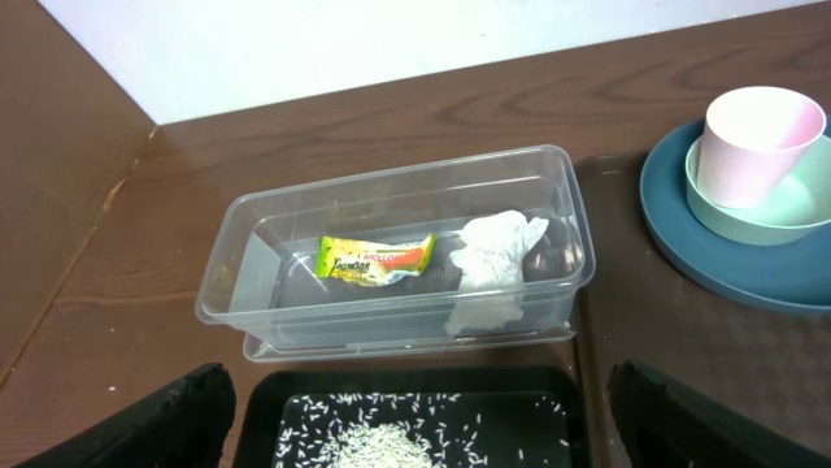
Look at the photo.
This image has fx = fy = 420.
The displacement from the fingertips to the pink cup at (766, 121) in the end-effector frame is 29 cm to the right, 0 cm up and 29 cm forward.
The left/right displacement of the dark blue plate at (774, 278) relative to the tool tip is 29 cm to the right.
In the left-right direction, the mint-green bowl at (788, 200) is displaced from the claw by 33 cm to the right.
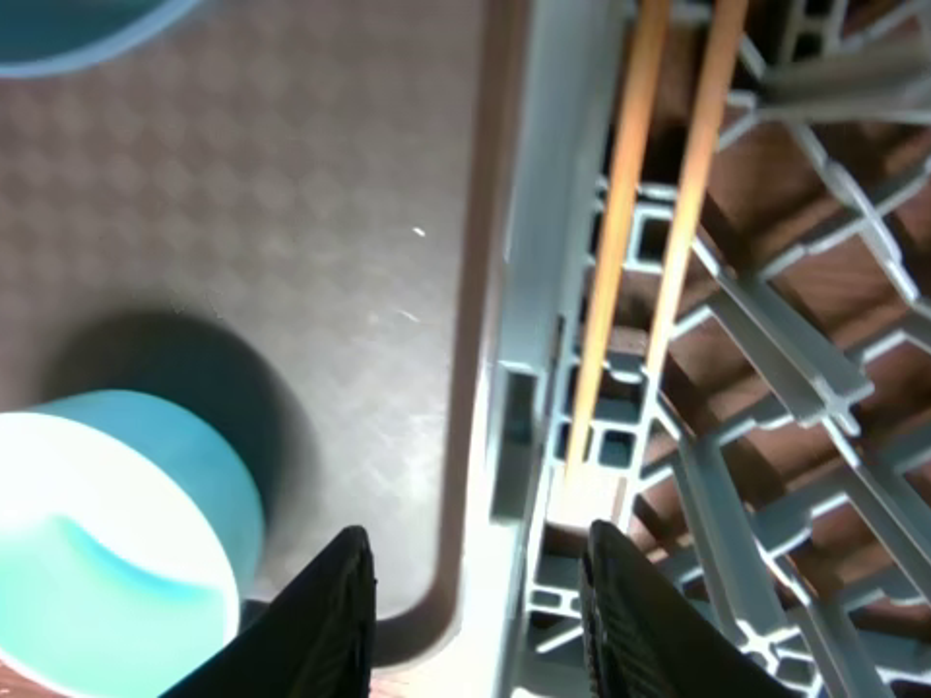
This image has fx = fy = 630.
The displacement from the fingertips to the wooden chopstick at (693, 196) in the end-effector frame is 6 cm to the right, 4 cm up and 10 cm forward.
